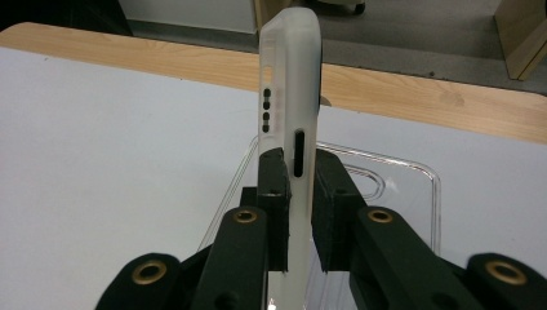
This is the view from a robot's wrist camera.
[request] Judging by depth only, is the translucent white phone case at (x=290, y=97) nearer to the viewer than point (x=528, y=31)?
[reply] yep
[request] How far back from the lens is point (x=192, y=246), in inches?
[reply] I'd estimate 7.9 inches.
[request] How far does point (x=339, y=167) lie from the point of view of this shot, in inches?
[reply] I'd estimate 3.7 inches.
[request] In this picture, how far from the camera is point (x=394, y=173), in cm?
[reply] 22.6 centimetres from the camera.
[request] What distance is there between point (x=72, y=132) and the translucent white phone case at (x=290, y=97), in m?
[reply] Somewhere around 0.288 metres.
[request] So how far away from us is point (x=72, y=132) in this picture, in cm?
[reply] About 28.1 centimetres.
